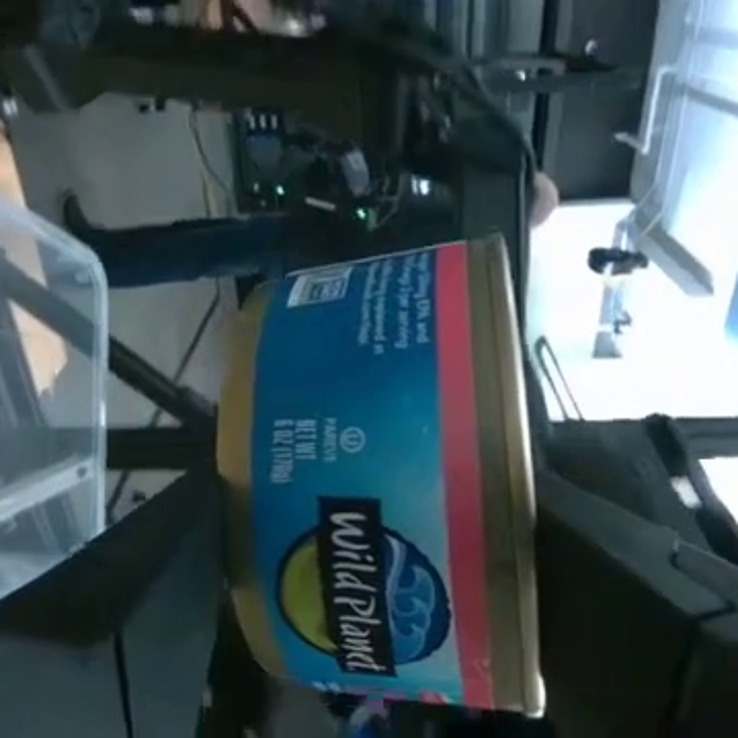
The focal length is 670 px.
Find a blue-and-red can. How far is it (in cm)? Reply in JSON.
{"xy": [386, 482], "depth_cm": 9.1}
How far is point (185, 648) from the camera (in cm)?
7.7
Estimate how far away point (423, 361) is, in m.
0.094
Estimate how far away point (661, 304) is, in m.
3.701
